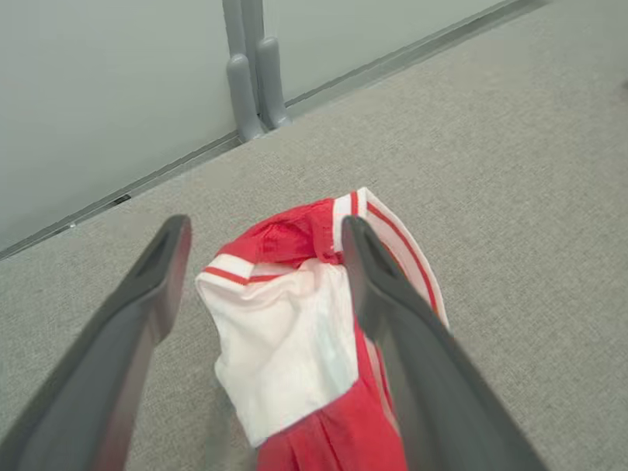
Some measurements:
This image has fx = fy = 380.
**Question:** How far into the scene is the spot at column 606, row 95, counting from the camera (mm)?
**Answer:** 346 millimetres

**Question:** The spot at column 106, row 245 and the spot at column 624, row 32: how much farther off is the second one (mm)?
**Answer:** 156 millimetres

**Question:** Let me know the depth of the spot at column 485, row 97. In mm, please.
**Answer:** 341 millimetres

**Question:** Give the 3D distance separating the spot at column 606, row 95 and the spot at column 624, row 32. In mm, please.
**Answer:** 110 millimetres

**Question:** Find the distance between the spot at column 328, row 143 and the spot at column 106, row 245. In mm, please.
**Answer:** 182 millimetres

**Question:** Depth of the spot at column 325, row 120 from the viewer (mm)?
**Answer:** 316 millimetres

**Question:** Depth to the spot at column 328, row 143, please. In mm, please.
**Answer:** 302 millimetres

